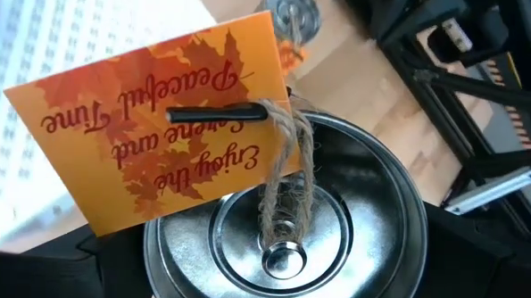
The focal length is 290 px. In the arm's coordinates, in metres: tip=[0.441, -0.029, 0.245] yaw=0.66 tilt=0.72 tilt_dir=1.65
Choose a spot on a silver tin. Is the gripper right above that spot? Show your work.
Silver tin: at (286, 229)
Going straight down, the gripper lands at: (274, 197)
Gap right in the image: about -0.012 m (as if seen from straight overhead; perspective puts the point's pixel right of the landing spot)
Gap up in the image: about -0.011 m
Image right, in the arm's axes = (cos(yaw), sin(yaw)) = (cos(0.66), sin(0.66)) = (0.790, 0.613)
Image up, in the arm's axes = (-sin(yaw), cos(yaw)) = (-0.613, 0.790)
Move = gap right * image right + gap up * image up = -0.012 * (0.790, 0.613) + (-0.011) * (-0.613, 0.790) = (-0.003, -0.016) m
New position = tip + move = (0.441, -0.029) + (-0.003, -0.016) = (0.438, -0.045) m
Distance to move = sqrt((-0.003)^2 + (-0.016)^2) = 0.016 m
Lined up (within 0.02 m)? 0.016 < 0.02, so yes
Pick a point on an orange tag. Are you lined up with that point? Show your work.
Orange tag: at (153, 104)
Going straight down, the gripper lands at: (274, 197)
Gap right in the image: about -0.051 m
Gap up in the image: about 0.016 m
Image right, in the arm's axes = (cos(yaw), sin(yaw)) = (cos(0.66), sin(0.66)) = (0.790, 0.613)
Image up, in the arm's axes = (-sin(yaw), cos(yaw)) = (-0.613, 0.790)
Move = gap right * image right + gap up * image up = -0.051 * (0.790, 0.613) + 0.016 * (-0.613, 0.790) = (-0.050, -0.019) m
New position = tip + move = (0.441, -0.029) + (-0.050, -0.019) = (0.391, -0.048) m
Distance to move = sqrt((-0.050)^2 + (-0.019)^2) = 0.053 m
Lined up (within 0.02 m)? 0.053 >= 0.02, so no
